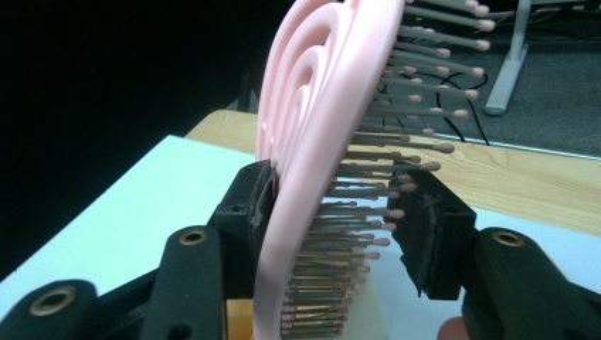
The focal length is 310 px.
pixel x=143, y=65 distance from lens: 105cm
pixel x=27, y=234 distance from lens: 91cm
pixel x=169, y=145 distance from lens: 46cm
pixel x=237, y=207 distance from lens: 8cm
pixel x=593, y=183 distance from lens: 26cm
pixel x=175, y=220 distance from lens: 34cm
